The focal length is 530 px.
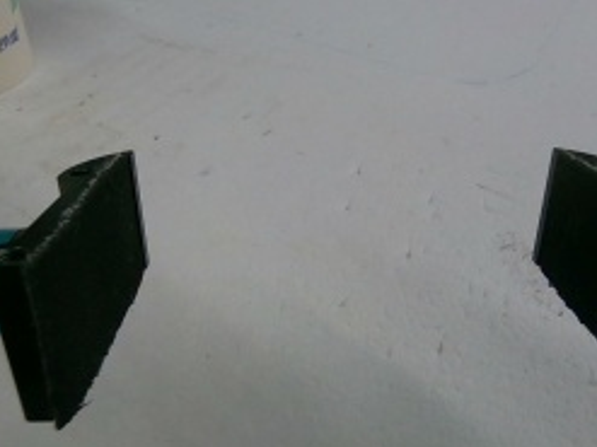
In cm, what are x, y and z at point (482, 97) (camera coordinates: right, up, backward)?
(7.9, 5.4, -22.4)

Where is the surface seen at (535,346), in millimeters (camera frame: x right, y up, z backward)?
(62, -32, -138)

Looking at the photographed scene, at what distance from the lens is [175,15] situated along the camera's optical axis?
29.1 cm

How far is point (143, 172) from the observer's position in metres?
0.19

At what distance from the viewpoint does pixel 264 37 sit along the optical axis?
0.882ft

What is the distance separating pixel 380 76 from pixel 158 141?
104 mm

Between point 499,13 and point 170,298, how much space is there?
0.24m

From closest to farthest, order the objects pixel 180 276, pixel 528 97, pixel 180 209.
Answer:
pixel 180 276 < pixel 180 209 < pixel 528 97

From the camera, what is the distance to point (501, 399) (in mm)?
128

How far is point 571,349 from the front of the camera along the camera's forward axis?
138 millimetres

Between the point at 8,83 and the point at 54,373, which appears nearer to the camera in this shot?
the point at 54,373

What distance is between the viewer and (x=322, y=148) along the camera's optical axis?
7.94 inches

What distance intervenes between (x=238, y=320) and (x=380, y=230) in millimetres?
55

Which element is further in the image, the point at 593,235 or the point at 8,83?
the point at 8,83

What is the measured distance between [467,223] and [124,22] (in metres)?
0.22

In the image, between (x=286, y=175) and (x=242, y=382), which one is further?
(x=286, y=175)

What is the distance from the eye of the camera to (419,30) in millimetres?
271

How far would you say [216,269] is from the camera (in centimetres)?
16.0

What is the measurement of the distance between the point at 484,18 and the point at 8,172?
243mm

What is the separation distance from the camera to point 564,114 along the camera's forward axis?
213mm

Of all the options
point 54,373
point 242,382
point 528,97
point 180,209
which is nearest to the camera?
point 54,373

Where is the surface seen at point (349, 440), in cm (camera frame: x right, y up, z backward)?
(1.2, -5.0, -12.3)

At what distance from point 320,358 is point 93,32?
228mm
